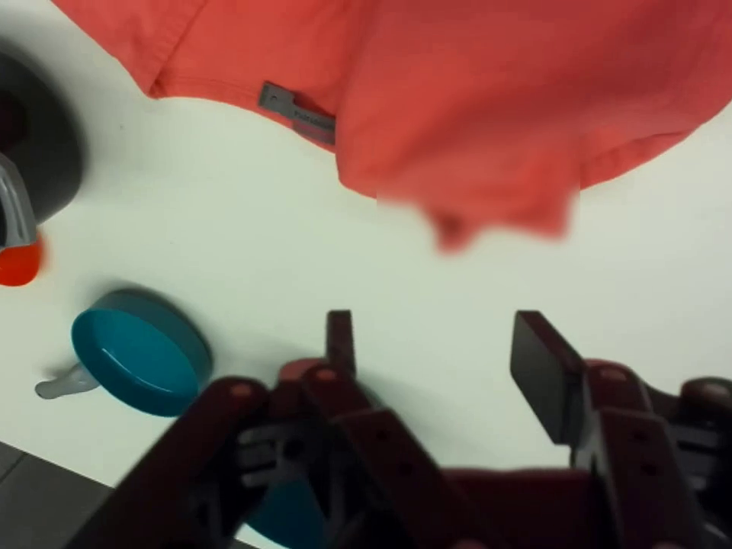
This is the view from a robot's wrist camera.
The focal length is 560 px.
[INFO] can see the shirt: true
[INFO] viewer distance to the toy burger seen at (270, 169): can't see any toy burger
